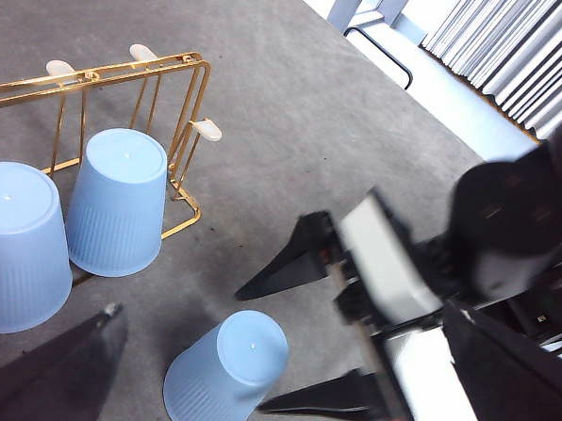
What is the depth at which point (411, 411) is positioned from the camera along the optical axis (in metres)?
0.215

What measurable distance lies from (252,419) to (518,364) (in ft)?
1.145

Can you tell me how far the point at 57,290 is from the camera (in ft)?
1.046

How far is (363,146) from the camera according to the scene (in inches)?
28.96

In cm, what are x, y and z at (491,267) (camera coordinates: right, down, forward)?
(10.2, 2.7, 20.7)

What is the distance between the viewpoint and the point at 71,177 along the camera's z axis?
462 mm

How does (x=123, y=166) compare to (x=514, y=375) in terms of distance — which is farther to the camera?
(x=123, y=166)

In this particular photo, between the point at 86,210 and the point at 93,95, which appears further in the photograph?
the point at 93,95

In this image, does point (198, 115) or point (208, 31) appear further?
point (208, 31)

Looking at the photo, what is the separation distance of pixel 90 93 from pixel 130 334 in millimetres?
319

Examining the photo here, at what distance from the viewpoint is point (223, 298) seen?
45.0cm

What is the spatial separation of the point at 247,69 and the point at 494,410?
2.286ft

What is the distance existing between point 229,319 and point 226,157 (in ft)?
1.031

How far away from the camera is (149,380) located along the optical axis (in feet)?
1.227

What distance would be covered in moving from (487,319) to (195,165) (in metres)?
0.478

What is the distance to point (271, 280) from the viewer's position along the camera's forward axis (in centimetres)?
29.3

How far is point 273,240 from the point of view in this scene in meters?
0.526

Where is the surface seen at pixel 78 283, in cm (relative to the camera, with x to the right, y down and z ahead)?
(-18.6, 6.7, 39.9)

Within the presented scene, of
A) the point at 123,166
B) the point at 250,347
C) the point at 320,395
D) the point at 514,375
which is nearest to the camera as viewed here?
the point at 514,375

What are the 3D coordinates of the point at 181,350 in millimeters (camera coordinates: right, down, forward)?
(-92, 131, 400)

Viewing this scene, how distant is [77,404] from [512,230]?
0.191 meters

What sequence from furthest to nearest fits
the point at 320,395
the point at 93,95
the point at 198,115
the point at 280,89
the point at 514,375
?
the point at 280,89
the point at 198,115
the point at 93,95
the point at 320,395
the point at 514,375

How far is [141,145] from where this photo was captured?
33.0 cm
